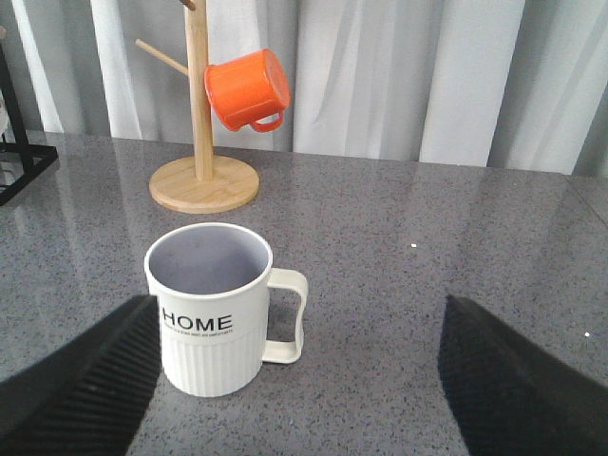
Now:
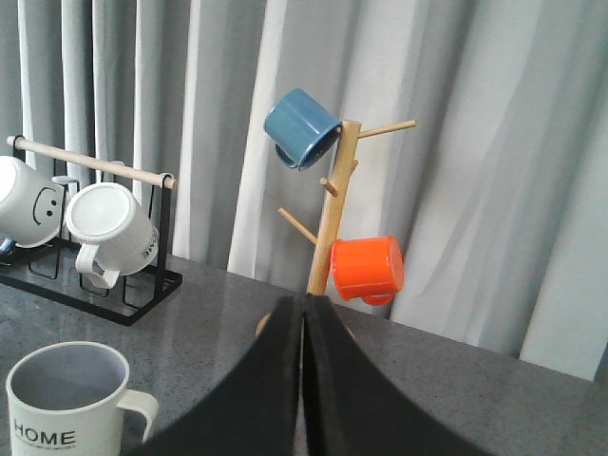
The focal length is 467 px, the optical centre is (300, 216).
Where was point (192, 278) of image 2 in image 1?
[70, 150]
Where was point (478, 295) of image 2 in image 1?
[372, 107]
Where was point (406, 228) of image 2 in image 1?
[290, 49]
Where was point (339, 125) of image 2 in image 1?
out of view
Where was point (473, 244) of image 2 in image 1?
[358, 50]
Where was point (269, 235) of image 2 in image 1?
[146, 86]
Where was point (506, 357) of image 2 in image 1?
[406, 162]
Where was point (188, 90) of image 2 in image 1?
out of view
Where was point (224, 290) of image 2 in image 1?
[110, 155]
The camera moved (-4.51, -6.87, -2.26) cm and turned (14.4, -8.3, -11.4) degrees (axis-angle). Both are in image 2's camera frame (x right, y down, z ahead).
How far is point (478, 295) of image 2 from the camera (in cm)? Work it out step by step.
In image 1: (372, 107)
Lens distortion: small
With the camera's turn undone = (372, 107) rotated by (-14.4, 8.3, 11.4) degrees = (450, 247)
Disparity in y = 247 - 295 = -48 px
Pixels from centre = 247 - 216 = 31 px
Depth = (focal length * move down - pixels from centre * move ahead) / disparity = (467 * (-6.87) - 31 * (-2.26)) / (-48) = (-3208.29 - (-70.06)) / (-48) = -3138.23 / (-48) = 65.4 cm
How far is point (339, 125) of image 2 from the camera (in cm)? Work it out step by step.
In image 1: out of view, so can't triangulate
Depth: about 52.6 cm
